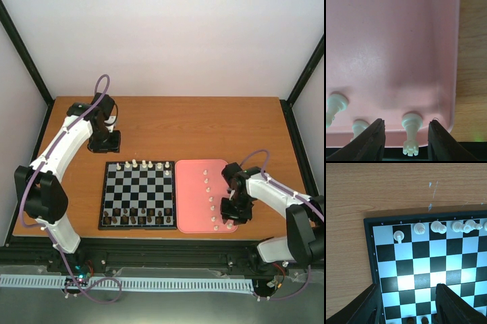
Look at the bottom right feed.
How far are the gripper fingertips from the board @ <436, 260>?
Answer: 15.9 cm
